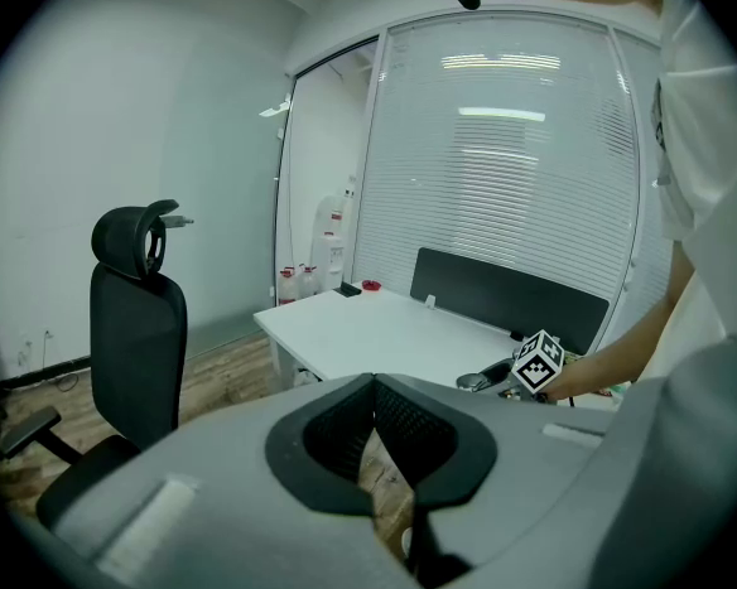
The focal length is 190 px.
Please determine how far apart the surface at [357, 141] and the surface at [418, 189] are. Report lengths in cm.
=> 226.7 centimeters
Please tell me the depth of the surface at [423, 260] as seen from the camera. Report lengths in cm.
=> 80.7 centimeters
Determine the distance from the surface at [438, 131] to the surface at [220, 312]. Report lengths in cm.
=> 189.8 centimeters
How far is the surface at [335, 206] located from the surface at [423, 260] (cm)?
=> 181.2 centimeters
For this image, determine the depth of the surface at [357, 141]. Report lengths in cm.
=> 223.3 centimeters
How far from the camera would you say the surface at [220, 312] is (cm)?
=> 134.9 centimeters
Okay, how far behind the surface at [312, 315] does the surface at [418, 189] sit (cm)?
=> 12.2 centimeters
